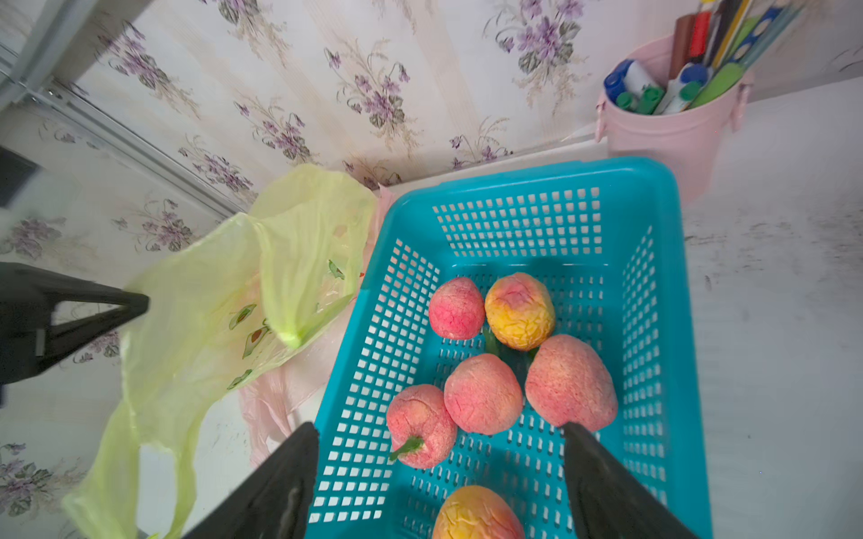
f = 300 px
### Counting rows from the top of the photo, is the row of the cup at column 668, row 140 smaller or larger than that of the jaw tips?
smaller

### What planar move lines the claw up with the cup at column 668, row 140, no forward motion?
18.7 centimetres right / 6.5 centimetres up

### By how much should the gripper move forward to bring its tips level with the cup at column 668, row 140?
20.1 centimetres

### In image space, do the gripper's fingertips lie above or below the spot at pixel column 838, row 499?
above

